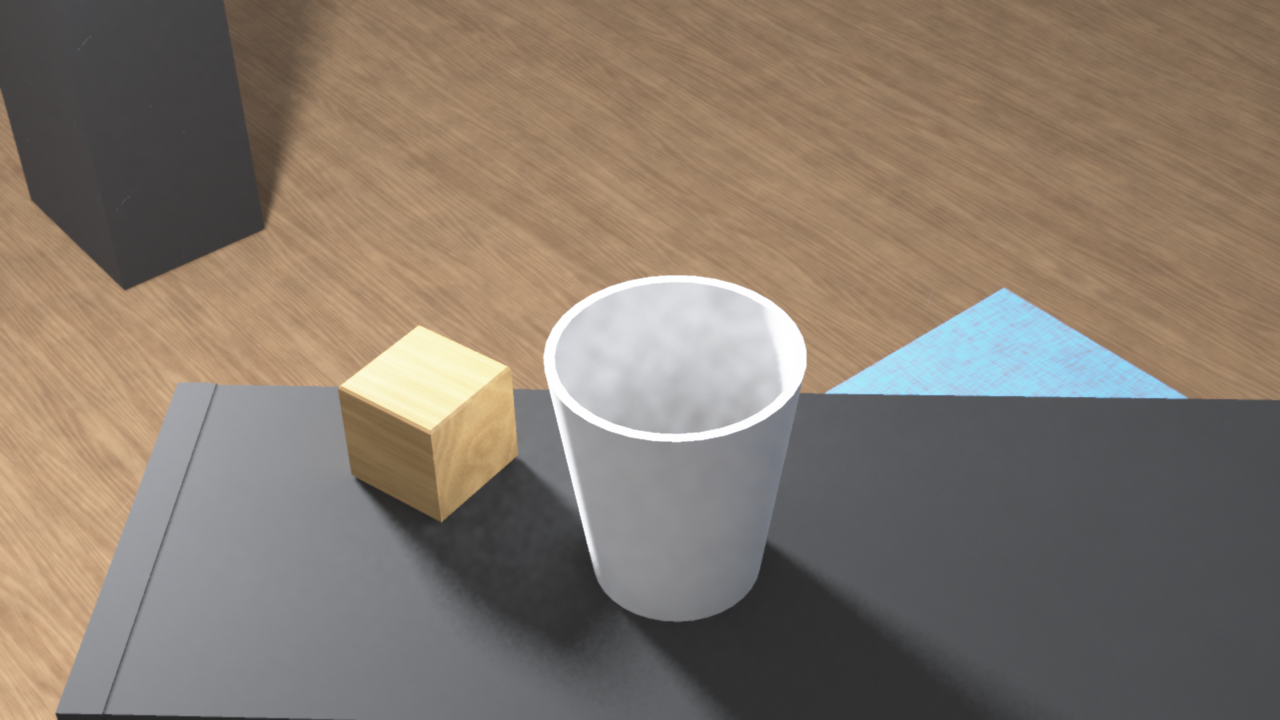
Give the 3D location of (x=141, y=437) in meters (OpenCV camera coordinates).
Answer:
(-0.655, 0.102, 2.422)

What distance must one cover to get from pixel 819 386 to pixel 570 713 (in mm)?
1938

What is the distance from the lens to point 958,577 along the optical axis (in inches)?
23.54

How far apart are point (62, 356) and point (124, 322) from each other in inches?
4.04

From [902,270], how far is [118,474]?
1130 millimetres

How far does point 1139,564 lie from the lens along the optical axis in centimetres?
60.1

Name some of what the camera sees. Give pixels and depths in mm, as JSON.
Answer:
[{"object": "cube", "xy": [429, 422], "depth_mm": 599}]

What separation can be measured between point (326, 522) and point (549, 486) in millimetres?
77

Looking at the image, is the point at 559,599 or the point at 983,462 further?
the point at 983,462

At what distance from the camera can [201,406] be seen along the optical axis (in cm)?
67.1

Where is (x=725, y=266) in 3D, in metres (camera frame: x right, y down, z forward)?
(0.125, -0.137, 2.690)

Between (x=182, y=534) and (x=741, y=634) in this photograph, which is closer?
(x=741, y=634)

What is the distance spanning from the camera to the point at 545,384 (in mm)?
2490

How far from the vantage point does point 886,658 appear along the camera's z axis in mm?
572

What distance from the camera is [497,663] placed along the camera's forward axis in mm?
573

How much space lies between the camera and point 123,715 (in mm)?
560

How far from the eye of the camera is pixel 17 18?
2519mm

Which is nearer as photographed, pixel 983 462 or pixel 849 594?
pixel 849 594
